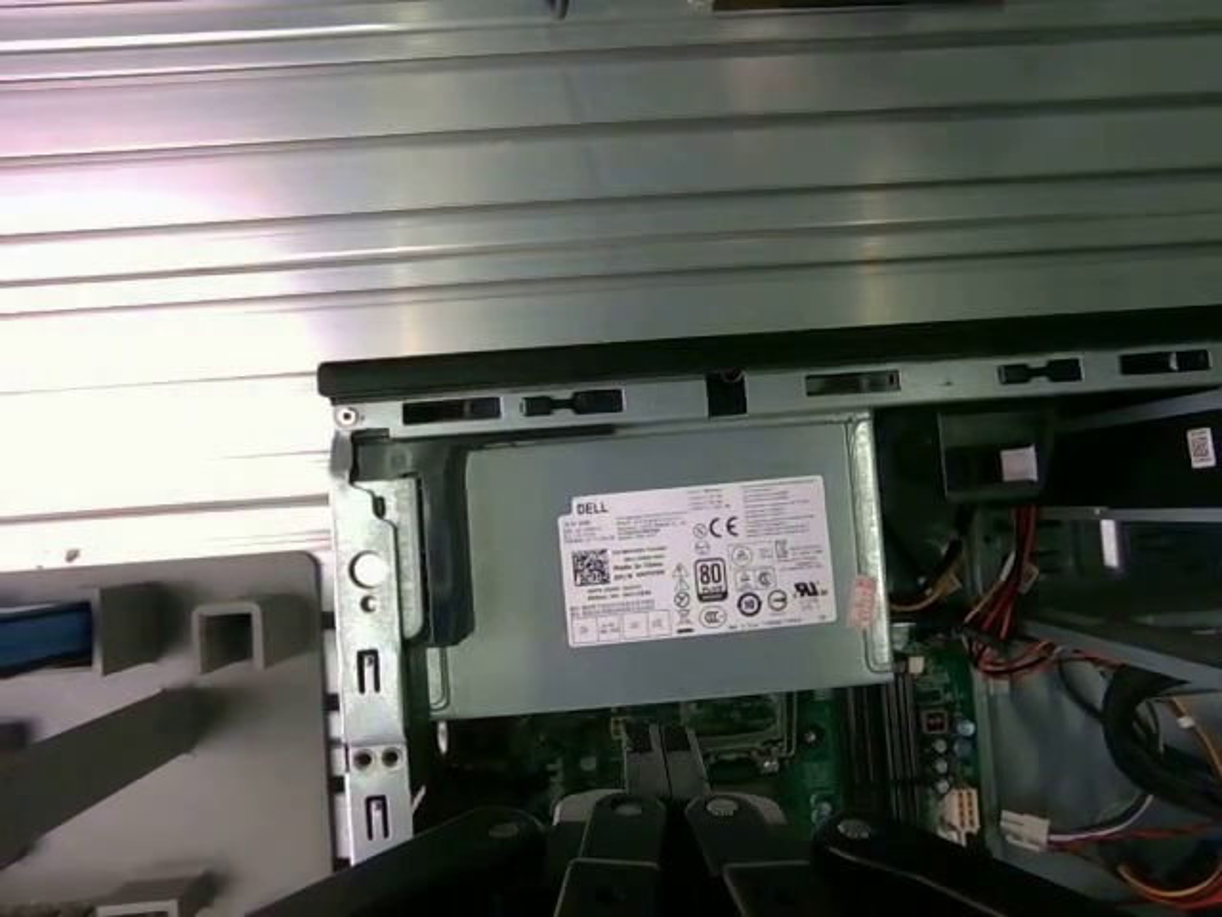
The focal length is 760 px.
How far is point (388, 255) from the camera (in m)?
0.38
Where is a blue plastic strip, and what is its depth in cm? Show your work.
Location: (39, 640)
Edges: (42, 605), (50, 670)
Size in the image = sqrt((50 - 42)^2 + (670 - 605)^2) = 65 px
Actual size ≈ 2.7 cm
Distance = focal length * actual size / size in the image = 760 * 2.7 / 65 = 31.6 cm
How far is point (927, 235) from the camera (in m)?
0.39
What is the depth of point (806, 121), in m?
0.39
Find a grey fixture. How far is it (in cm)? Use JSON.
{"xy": [193, 734], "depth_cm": 35.8}
